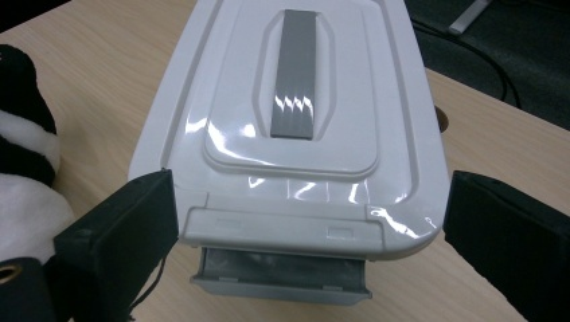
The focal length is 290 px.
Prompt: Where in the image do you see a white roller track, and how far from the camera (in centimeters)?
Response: I can't find the white roller track in this picture.

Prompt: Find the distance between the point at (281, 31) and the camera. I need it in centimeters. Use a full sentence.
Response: The camera's distance to the point at (281, 31) comes out to 21 centimeters.

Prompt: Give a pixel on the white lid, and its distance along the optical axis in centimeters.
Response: (296, 126), 17 centimeters

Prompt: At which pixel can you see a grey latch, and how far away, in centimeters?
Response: (282, 275), 15 centimeters

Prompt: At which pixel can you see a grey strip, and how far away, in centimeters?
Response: (293, 81), 18 centimeters

